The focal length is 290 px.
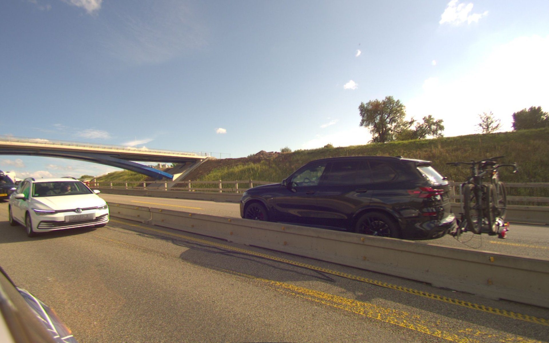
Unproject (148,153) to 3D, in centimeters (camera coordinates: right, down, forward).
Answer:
(-2996, -411, 7046)

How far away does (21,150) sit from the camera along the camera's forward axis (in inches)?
2078

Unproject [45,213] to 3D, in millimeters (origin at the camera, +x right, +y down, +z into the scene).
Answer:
(-5905, 1114, 7509)

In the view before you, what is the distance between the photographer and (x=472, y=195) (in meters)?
4.13

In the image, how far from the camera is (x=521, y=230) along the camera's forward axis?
13.0 feet

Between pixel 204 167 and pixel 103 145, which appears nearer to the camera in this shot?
pixel 103 145

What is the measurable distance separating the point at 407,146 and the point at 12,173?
6643cm

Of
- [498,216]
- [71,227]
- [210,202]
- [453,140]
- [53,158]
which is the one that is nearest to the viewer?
[498,216]

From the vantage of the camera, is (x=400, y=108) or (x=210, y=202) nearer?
(x=210, y=202)

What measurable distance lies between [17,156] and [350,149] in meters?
66.9

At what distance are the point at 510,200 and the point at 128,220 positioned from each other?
31.6 feet

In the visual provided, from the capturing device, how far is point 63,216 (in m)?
7.79

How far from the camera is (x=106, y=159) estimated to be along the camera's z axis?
64735mm

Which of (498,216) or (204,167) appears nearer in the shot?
(498,216)

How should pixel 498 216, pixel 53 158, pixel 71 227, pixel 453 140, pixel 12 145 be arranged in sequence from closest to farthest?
1. pixel 498 216
2. pixel 71 227
3. pixel 453 140
4. pixel 12 145
5. pixel 53 158

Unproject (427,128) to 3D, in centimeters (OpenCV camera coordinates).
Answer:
(3181, -836, 5778)

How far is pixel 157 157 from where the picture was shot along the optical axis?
73.0m

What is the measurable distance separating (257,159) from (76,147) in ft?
126

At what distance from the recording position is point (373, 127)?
70.0 m

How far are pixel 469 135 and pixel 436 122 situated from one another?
39.2 feet

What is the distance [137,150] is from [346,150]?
48701 mm

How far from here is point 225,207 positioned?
44.5 feet

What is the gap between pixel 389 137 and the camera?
68.9 meters
